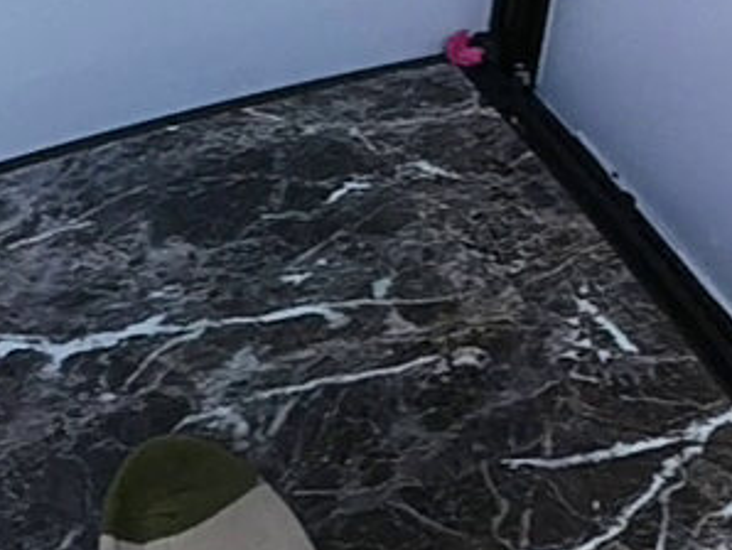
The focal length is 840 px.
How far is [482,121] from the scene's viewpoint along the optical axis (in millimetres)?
501

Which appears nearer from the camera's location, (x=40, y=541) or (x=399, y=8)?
(x=40, y=541)

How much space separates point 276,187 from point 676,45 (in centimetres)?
24.5

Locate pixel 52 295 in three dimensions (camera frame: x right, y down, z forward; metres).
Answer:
(-0.155, 0.010, 0.397)

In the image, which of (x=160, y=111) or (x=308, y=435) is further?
(x=160, y=111)

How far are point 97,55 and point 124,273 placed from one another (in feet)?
0.493

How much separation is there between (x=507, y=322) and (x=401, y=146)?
5.43 inches

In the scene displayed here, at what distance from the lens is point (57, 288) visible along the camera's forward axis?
0.400 metres

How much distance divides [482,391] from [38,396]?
20.0 centimetres

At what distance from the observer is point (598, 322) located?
0.396 m

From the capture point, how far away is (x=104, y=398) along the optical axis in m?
0.357

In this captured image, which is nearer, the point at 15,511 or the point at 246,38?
the point at 15,511

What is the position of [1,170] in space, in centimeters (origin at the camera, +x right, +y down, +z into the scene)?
(-21.4, -6.3, 46.2)

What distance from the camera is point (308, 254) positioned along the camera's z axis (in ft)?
1.379

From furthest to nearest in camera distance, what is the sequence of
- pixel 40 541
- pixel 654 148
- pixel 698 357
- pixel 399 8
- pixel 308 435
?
1. pixel 399 8
2. pixel 654 148
3. pixel 698 357
4. pixel 308 435
5. pixel 40 541

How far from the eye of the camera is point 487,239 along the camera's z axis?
43.2 centimetres

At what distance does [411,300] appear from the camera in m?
0.402

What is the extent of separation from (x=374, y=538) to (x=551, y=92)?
0.388m

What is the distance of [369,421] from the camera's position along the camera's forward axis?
0.356 meters

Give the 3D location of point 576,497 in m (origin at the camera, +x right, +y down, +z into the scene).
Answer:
(0.087, 0.091, 0.333)

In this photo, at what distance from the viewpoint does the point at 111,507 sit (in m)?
0.307

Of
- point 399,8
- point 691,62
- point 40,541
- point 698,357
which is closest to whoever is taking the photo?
point 40,541

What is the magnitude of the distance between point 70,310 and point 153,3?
193 millimetres
